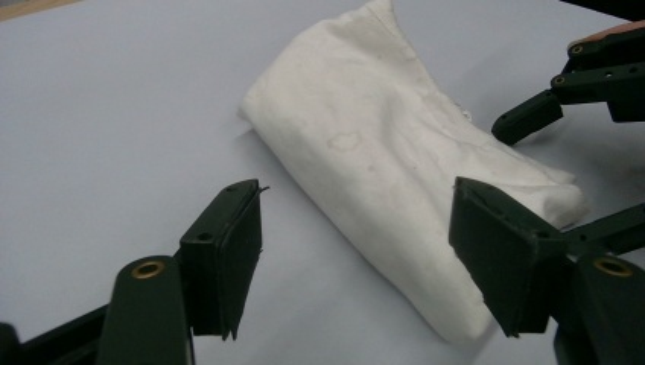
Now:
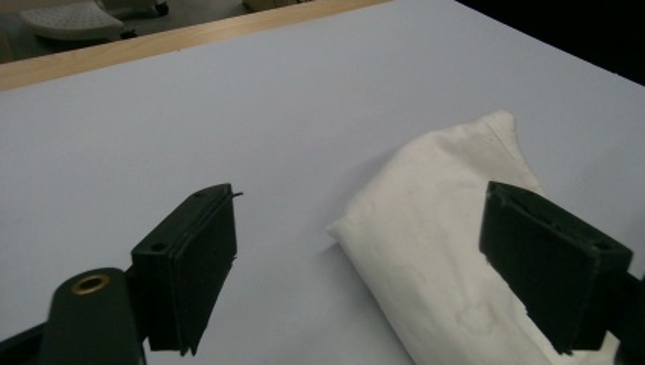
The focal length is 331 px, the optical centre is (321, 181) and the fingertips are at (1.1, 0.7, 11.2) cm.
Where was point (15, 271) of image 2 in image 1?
out of view
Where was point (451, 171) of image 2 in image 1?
[341, 52]
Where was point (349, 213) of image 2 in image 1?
[251, 91]
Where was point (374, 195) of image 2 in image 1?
[273, 74]
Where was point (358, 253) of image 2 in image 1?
[268, 129]
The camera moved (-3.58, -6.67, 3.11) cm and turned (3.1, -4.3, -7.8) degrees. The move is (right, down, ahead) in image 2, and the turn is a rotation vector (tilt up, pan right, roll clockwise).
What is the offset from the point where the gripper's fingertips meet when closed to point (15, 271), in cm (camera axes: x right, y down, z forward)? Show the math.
Same point in image 1: out of view, so can't triangulate
Depth by eye: about 17.6 cm
Right of the camera = (x - centre x) * depth / focal length = (15 - 321) * 17.6 / 331 = -16.3 cm
Down from the camera = (y - centre y) * depth / focal length = (271 - 181) * 17.6 / 331 = 4.8 cm
From the fingertips = (right, down, depth) - fingertips = (-16.3, 4.8, 17.6) - (1.1, 0.7, 11.2) = (-17.4, 4.1, 6.4) cm
Between the fingers? no
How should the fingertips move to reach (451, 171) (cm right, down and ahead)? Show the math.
Same point in image 1: (341, 52)
Lens distortion: small
Without the rotation = (341, 52) rotated by (-3.1, 4.3, 7.8) degrees = (381, 77)
Disparity in y = 77 - 171 = -94 px
Pixels from centre = 77 - 181 = -104 px
Depth = (focal length * move down - pixels from centre * move ahead) / disparity = (331 * (-6.67) - (-104) * 3.11) / (-94) = (-2207.77 - (-323.44)) / (-94) = -1884.33 / (-94) = 20.0 cm
Right of the camera = (x - centre x) * depth / focal length = (451 - 321) * 20.0 / 331 = 7.9 cm
Down from the camera = (y - centre y) * depth / focal length = (171 - 181) * 20.0 / 331 = -0.6 cm
From the fingertips = (right, down, depth) - fingertips = (7.9, -0.6, 20.0) - (1.1, 0.7, 11.2) = (6.8, -1.3, 8.8) cm
Between the fingers? no
